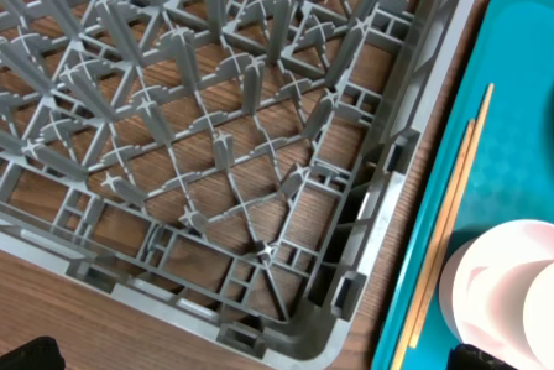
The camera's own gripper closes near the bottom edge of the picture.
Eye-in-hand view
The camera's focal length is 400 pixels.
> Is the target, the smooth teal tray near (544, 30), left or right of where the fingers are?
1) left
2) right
2) right
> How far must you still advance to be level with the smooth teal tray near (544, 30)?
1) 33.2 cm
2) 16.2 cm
1) 33.2 cm
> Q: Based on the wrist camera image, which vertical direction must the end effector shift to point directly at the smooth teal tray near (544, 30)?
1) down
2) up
2) up
